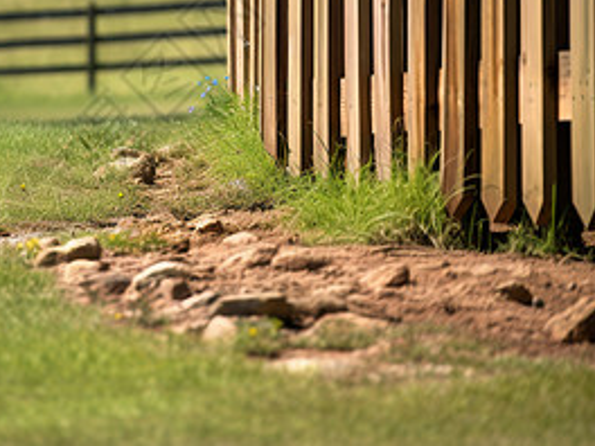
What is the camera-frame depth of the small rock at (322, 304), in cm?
883.6
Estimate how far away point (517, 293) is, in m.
9.39
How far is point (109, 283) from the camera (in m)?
9.40
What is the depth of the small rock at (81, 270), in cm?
987.5
